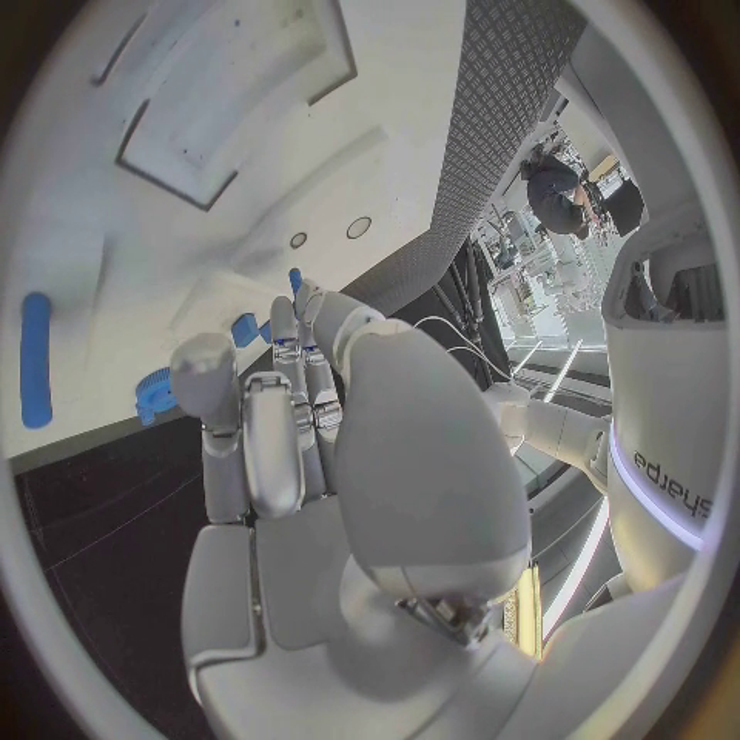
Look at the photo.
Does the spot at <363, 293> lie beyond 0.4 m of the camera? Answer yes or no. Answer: No
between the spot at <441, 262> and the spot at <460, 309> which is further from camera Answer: spot at <460, 309>
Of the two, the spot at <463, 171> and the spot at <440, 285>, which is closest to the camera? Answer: spot at <463, 171>
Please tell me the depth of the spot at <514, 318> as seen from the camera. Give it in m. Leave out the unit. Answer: 3.106
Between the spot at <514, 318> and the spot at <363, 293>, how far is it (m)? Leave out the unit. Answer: 3.925
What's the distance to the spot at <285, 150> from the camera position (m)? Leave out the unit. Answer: 0.067
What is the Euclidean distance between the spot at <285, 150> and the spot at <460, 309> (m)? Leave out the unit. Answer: 0.729
